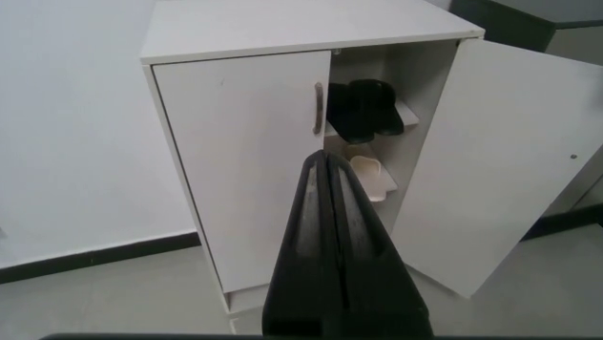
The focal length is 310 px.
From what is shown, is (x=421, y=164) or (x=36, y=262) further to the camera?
(x=36, y=262)

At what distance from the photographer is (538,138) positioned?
0.554m

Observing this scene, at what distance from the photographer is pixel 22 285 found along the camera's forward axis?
102.0cm

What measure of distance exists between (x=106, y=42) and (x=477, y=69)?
730 mm

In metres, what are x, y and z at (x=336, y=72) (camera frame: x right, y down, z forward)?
(0.091, -0.260, 0.836)

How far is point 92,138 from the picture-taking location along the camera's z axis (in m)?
0.783

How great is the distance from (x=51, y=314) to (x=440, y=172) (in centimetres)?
120.3

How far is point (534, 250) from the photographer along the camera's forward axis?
120.7 centimetres

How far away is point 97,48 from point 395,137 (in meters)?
0.720

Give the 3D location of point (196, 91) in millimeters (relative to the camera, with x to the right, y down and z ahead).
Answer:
(-152, -113, 452)

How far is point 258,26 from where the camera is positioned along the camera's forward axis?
1.602 feet

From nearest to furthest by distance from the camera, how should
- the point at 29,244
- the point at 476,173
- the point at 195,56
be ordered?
the point at 195,56 < the point at 476,173 < the point at 29,244

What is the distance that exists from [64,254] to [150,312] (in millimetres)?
349

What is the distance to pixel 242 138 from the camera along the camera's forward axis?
0.532 meters

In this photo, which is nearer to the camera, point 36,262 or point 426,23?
point 426,23

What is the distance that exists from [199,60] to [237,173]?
21.7 cm

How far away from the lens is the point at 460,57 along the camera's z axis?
0.555m

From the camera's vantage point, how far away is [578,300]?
108.4 centimetres

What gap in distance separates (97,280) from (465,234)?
3.730 feet

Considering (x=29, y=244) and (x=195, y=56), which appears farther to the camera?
(x=29, y=244)

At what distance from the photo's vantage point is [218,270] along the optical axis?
772 millimetres

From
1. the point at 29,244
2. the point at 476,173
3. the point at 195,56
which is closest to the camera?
the point at 195,56

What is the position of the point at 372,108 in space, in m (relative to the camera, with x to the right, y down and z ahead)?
(0.161, -0.141, 0.719)
